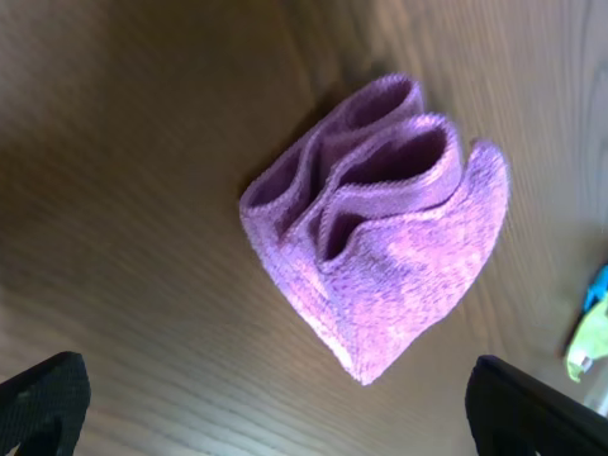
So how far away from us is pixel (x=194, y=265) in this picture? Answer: The distance from the camera to pixel (x=194, y=265) is 17.1 centimetres.
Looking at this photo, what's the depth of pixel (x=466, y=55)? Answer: Pixel (x=466, y=55) sits 24.5 centimetres from the camera.
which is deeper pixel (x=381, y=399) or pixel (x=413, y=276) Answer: Between pixel (x=381, y=399) and pixel (x=413, y=276), the one lying at greater depth is pixel (x=381, y=399).
